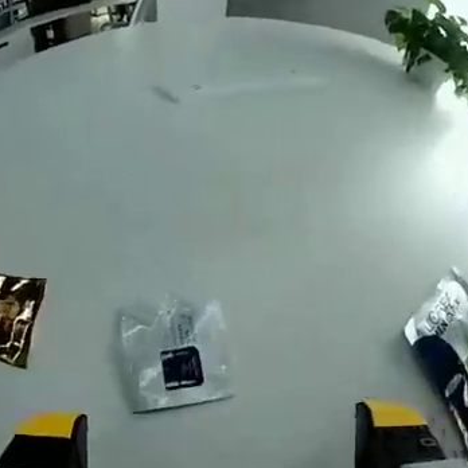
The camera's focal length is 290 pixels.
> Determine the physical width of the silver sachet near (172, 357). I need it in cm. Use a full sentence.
The physical width of the silver sachet near (172, 357) comes out to 6.0 cm.
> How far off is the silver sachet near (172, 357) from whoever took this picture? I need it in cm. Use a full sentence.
The silver sachet near (172, 357) appears at a camera distance of 15.9 cm.
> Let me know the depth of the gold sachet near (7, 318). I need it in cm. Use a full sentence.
In this image, the depth of the gold sachet near (7, 318) is roughly 16.0 cm.
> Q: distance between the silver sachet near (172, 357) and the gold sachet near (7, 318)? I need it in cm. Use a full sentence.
The segment joining the silver sachet near (172, 357) and the gold sachet near (7, 318) has a length of 12.3 cm.
